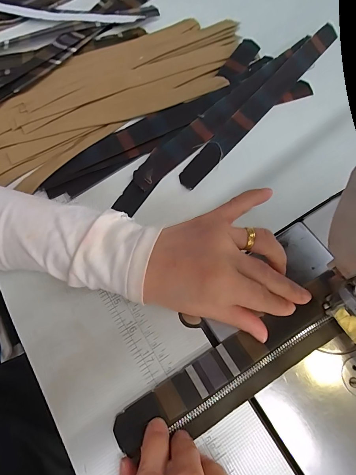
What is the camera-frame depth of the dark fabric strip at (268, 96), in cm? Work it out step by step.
Opposite edges: (334, 31), (184, 187)
Physical size across the line of sight: about 21.9 cm
Size in the image = sqrt((334 - 184)^2 + (187 - 31)^2) = 216 px
Focal length: about 300 px
Depth = focal length * physical size / size in the image = 300 * 21.9 / 216 = 30.4 cm
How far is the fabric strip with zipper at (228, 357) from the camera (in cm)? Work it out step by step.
Opposite edges: (116, 440), (332, 292)
Physical size across the line of sight: about 18.5 cm
Size in the image = sqrt((332 - 116)^2 + (440 - 292)^2) = 262 px
Depth = focal length * physical size / size in the image = 300 * 18.5 / 262 = 21.2 cm
